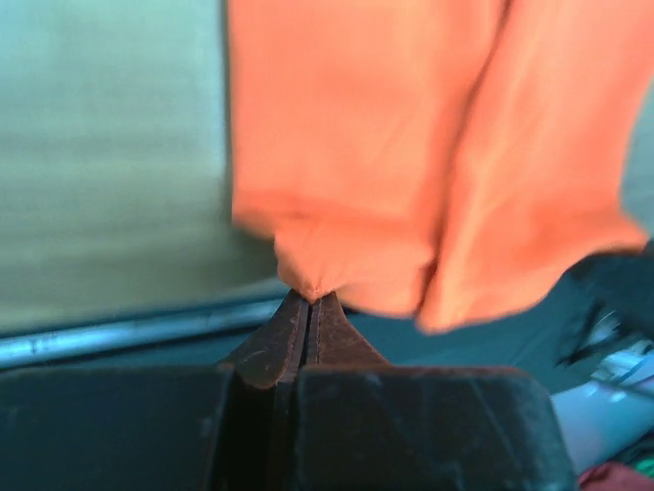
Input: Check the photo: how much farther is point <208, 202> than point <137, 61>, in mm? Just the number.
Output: 28
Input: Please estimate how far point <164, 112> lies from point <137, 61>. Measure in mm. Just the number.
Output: 14
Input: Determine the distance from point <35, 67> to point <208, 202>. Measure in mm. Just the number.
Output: 58
